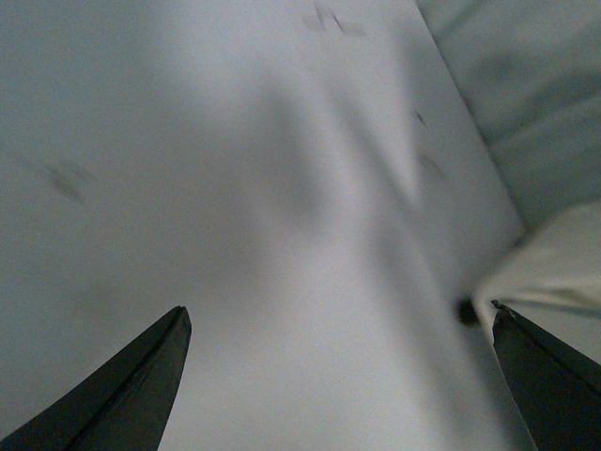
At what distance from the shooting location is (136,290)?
0.132 metres

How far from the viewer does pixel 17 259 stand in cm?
11.5

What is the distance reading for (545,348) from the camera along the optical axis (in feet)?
0.263

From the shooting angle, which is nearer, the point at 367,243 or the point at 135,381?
the point at 135,381

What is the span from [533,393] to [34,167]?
0.161 m

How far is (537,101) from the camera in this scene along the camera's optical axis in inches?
12.62

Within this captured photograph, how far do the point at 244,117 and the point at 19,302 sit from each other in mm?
125

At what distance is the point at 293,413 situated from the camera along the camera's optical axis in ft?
0.508

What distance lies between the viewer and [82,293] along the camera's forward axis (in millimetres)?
122

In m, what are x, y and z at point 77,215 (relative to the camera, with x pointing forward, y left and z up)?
(0.130, 0.078, 0.005)

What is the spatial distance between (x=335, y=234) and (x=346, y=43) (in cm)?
15.6

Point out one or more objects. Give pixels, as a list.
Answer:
- oven (550, 269)

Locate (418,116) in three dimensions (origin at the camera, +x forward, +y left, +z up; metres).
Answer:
(0.305, -0.097, 0.093)

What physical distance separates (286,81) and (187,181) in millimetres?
98

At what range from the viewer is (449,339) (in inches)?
9.23

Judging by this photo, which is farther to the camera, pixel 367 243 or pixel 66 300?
pixel 367 243

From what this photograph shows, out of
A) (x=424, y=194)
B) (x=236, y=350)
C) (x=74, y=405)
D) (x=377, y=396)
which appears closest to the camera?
(x=74, y=405)

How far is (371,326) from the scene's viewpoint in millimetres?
199
